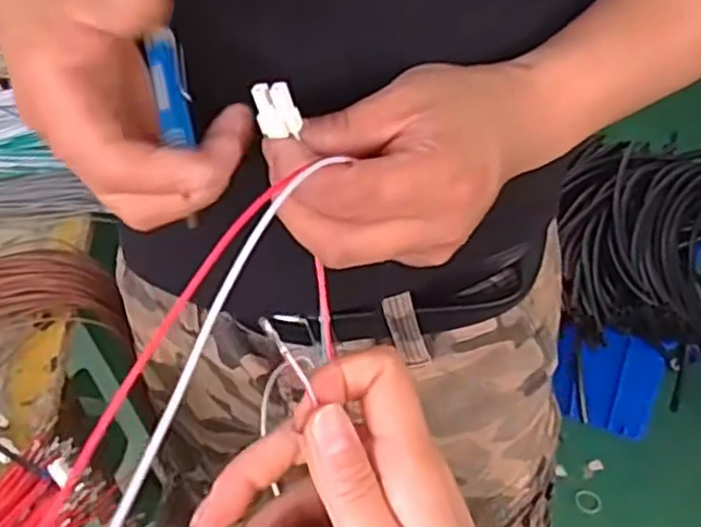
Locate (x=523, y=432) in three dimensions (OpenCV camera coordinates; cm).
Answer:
(14.4, 14.1, 62.1)

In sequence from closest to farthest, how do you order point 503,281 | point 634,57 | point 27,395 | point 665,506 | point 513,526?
point 634,57, point 503,281, point 27,395, point 513,526, point 665,506

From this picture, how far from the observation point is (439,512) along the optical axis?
25.7cm

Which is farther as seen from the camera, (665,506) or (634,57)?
(665,506)

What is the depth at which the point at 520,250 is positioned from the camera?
0.519 meters

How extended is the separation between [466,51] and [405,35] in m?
0.033

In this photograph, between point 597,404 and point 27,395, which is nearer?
point 27,395

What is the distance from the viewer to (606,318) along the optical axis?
49.39 inches

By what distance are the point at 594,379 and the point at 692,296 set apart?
22.6 centimetres

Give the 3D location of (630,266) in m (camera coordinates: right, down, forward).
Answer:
(0.501, 0.005, 1.331)

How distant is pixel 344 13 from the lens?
1.277 feet

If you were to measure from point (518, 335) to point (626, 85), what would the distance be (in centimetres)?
23.3

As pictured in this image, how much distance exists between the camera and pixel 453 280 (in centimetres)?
51.8

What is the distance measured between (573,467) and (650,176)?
0.600m

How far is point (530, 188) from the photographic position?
0.503 metres

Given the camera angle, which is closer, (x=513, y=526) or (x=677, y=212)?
(x=513, y=526)

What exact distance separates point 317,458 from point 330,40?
0.747 feet

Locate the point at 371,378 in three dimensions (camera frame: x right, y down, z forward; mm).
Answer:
(8, 42, 273)

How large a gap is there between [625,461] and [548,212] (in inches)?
40.60

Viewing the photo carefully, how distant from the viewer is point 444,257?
1.053 ft

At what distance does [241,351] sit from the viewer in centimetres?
55.5

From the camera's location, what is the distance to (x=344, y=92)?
1.294ft

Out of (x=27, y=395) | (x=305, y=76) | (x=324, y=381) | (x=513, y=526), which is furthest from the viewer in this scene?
(x=513, y=526)
